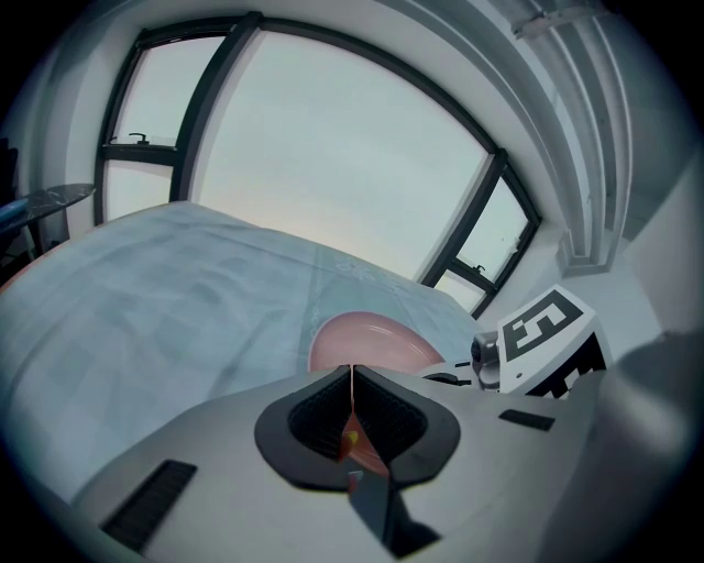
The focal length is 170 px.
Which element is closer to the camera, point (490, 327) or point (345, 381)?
point (345, 381)

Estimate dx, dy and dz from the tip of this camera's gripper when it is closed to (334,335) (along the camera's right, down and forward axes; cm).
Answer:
(-3.4, 2.6, 13.1)

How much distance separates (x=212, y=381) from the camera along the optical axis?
12.2 centimetres

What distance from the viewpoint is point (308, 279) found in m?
0.37

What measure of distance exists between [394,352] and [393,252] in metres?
0.84

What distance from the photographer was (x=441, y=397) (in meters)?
0.06

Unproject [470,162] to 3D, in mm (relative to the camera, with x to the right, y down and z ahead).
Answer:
(756, -777, 795)

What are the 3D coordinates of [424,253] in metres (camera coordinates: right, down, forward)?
(0.490, -0.203, 1.076)

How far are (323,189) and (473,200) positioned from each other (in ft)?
3.07

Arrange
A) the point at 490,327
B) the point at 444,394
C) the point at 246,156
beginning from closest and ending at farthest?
1. the point at 444,394
2. the point at 246,156
3. the point at 490,327

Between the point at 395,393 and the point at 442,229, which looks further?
the point at 442,229

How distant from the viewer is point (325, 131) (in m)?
0.65

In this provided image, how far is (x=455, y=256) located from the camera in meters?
1.04

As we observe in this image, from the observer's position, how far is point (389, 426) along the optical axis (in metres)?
0.07

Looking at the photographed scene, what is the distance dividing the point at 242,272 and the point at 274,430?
314mm

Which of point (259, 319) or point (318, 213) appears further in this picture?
point (318, 213)

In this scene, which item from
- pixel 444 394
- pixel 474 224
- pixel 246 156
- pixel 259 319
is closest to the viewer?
pixel 444 394

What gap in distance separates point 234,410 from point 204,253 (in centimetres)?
35.4

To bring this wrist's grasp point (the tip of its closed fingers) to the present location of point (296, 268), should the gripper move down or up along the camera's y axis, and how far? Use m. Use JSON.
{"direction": "up", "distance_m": 0.088}

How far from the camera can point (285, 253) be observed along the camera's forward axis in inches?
17.27

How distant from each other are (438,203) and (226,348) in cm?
116.6

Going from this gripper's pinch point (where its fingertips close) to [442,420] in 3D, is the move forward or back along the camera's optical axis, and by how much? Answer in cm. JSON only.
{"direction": "back", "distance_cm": 6.4}

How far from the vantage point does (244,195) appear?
730mm

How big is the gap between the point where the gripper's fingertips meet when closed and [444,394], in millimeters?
59

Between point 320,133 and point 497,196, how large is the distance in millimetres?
1226

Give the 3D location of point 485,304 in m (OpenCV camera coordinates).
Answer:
(1.302, 0.205, 1.368)

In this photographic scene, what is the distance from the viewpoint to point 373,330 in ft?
0.98
